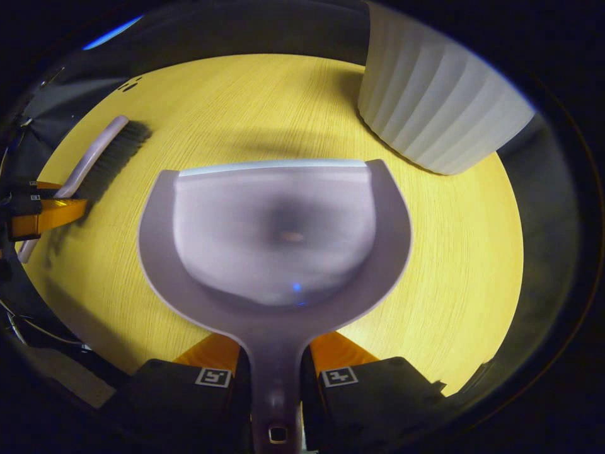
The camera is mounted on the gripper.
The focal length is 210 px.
Between point (150, 244) and point (274, 152), the one more in the foreground is point (150, 244).
Seen from the camera, point (257, 228) lies further off than point (230, 342) by about 6.2 cm.
The camera's distance to point (116, 252) comes out to 14.2 cm.
Point (116, 252) and point (107, 168) sit about 12.9 cm from each other.
The straight-line distance between point (274, 152) and point (328, 291) is 15.7 cm.
The estimated depth of point (328, 291) from the camera is 14.7 cm.
Seen from the camera, point (107, 168) lies at a depth of 15.4 cm.
